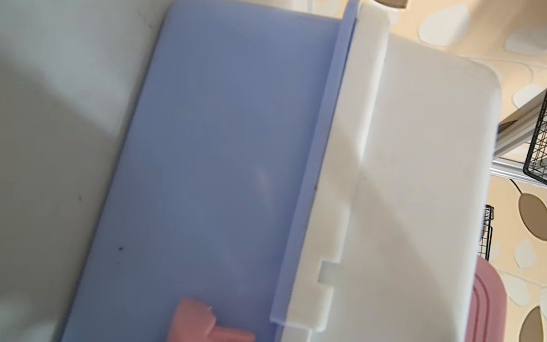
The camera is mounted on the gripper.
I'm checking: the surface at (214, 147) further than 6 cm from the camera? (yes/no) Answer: yes
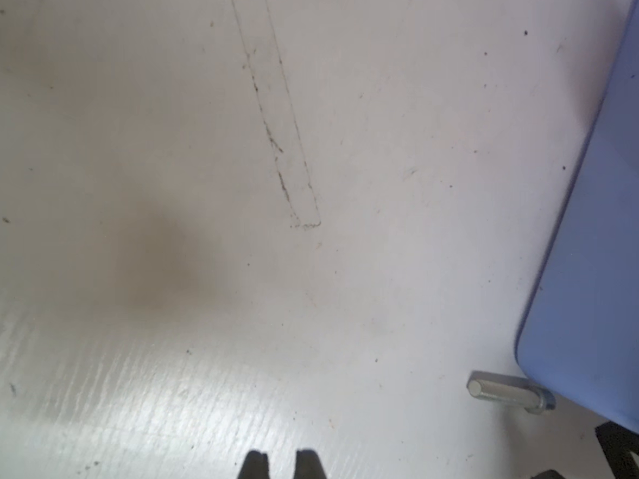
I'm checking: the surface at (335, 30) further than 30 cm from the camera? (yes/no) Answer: no
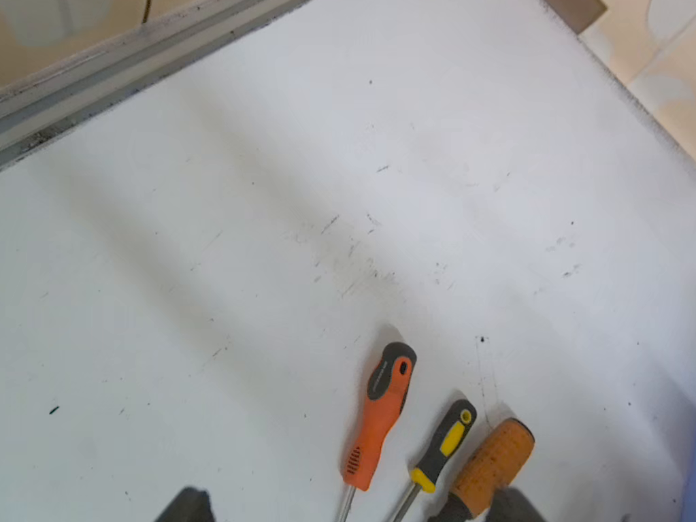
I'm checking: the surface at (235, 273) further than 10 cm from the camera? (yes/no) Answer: yes
